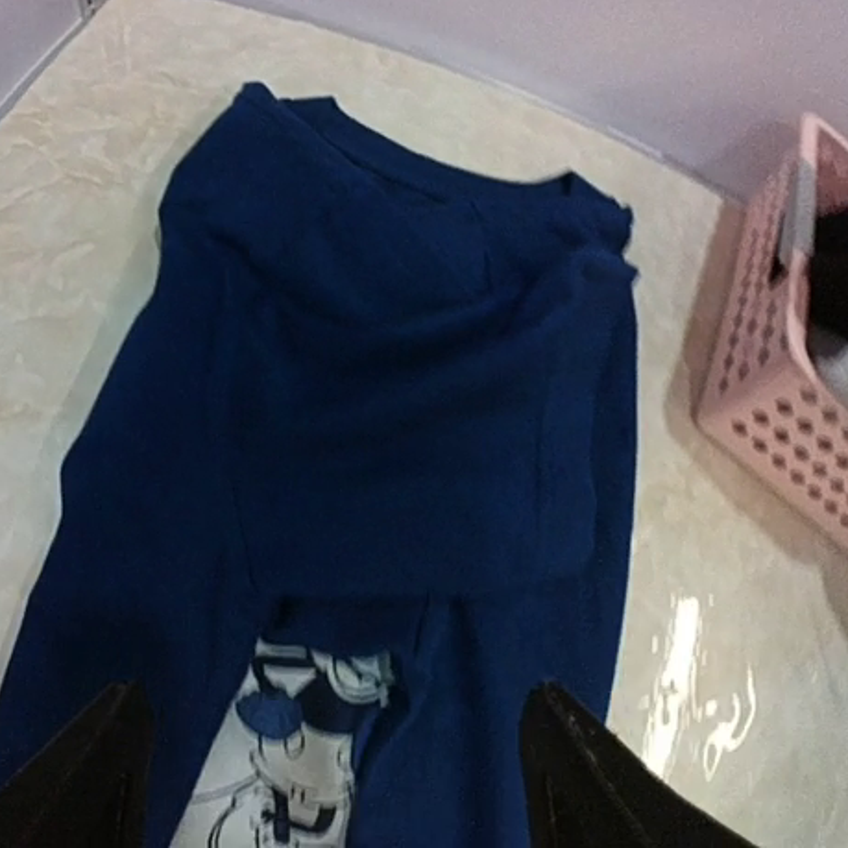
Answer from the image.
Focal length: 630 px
Which is closer to the end-of-arm tool, the basket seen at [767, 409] or the navy garment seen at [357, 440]? Use a full sentence.
In the comparison of the basket and the navy garment, the gripper's nearest is the navy garment.
